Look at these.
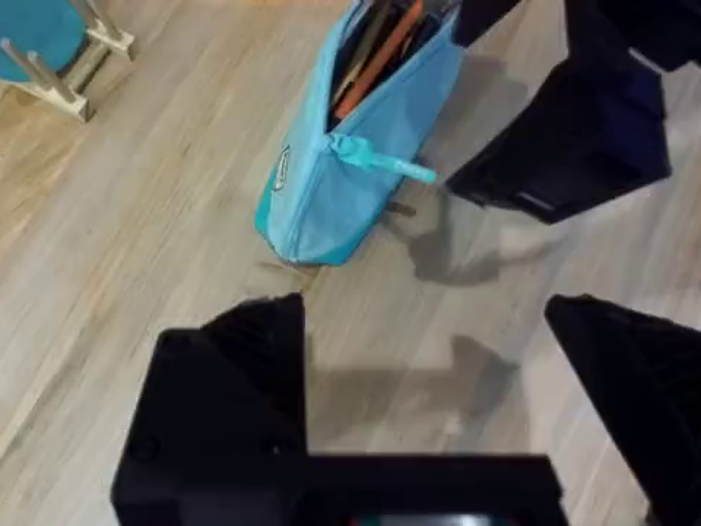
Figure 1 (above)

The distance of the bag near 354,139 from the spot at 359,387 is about 17.4 centimeters.
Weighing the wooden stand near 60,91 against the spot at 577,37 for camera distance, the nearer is the spot at 577,37.
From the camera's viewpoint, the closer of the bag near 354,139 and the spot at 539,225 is the bag near 354,139.
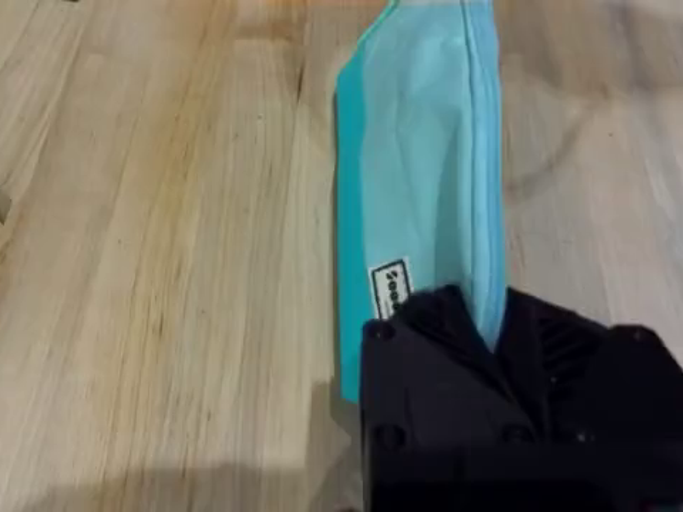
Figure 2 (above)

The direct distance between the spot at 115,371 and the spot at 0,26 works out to 23.6 centimeters.
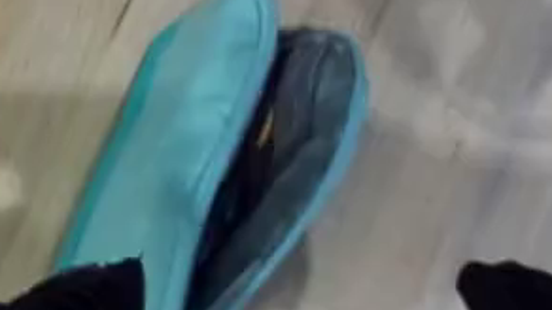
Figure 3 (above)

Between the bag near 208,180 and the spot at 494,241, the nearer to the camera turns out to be the bag near 208,180.
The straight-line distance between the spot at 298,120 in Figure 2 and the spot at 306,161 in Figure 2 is 3.1 centimeters.
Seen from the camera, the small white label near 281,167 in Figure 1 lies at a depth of 38.5 centimeters.
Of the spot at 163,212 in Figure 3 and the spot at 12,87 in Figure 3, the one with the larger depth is the spot at 12,87 in Figure 3.
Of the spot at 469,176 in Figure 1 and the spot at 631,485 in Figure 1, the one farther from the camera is the spot at 631,485 in Figure 1.
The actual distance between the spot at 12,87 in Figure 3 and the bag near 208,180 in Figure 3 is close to 12.9 centimeters.
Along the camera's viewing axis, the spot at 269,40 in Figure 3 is 30.9 centimeters out.
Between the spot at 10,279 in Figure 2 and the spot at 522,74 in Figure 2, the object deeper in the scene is the spot at 522,74 in Figure 2.
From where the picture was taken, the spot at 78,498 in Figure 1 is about 35.9 centimeters away.
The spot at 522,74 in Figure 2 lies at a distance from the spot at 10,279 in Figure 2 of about 33.3 centimeters.
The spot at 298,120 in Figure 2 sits 31.8 centimeters from the camera.
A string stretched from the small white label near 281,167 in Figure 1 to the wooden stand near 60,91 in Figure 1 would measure 19.1 centimeters.
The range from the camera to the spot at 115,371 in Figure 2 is 24.3 centimeters.
